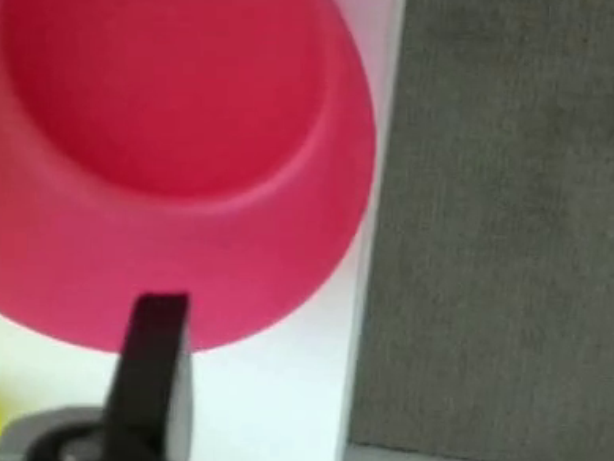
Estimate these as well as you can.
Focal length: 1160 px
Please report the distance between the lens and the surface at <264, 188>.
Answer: 301 mm.
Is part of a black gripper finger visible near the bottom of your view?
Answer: Yes, a black finger can be seen near the bottom.
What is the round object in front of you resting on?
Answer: A white surface
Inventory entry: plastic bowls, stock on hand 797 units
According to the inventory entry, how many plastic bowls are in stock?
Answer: The entry lists 797 units in stock.
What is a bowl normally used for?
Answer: Holding food
